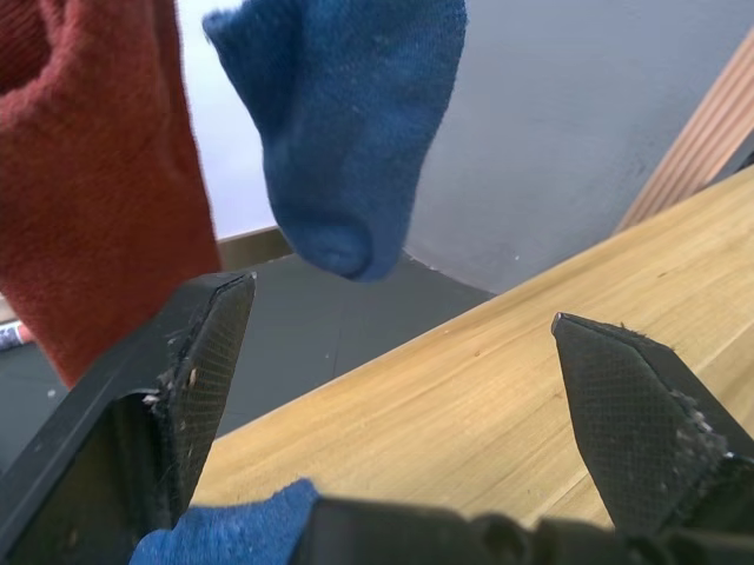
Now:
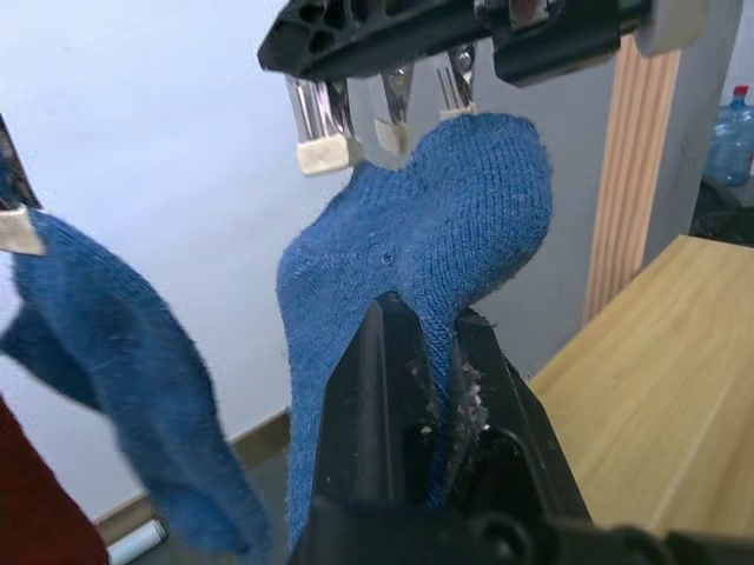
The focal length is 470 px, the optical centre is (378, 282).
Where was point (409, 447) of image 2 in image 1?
on the gripper
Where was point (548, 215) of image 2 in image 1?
moved
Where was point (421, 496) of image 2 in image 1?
on the gripper
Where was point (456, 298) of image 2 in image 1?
moved
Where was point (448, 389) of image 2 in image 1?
on the gripper
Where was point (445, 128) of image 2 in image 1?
out of view
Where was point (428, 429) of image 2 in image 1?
on the gripper
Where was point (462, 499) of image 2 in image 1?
on the gripper
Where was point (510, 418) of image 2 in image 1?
on the gripper
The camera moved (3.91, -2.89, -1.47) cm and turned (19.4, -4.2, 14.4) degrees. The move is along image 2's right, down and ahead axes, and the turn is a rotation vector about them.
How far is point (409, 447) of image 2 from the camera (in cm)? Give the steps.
Same point in image 1: it moves with the camera, so can't triangulate
Estimated depth ≈ 6.1 cm
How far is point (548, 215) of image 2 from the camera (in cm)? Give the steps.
Same point in image 1: it moved, so can't triangulate
Estimated depth ≈ 8.6 cm
